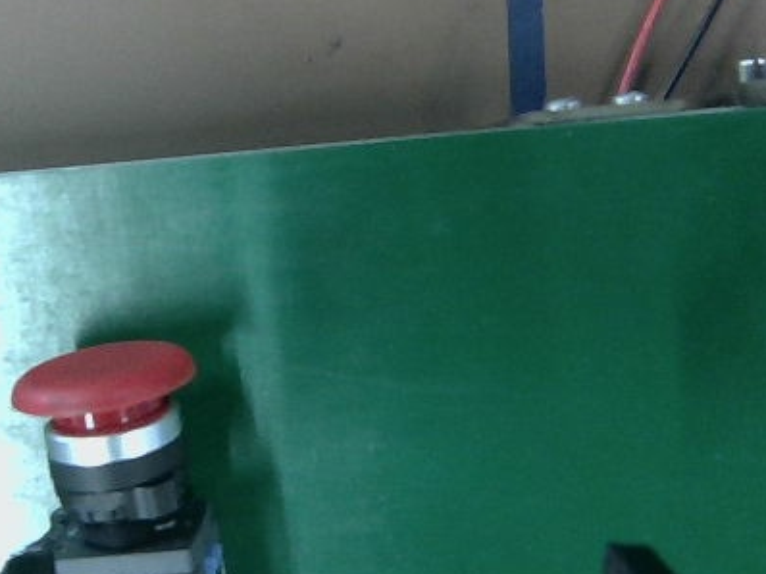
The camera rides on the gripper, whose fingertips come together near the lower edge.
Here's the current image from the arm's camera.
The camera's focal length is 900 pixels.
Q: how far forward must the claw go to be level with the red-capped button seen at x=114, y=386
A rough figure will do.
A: 3 centimeters
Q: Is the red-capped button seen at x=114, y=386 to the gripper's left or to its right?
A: Left
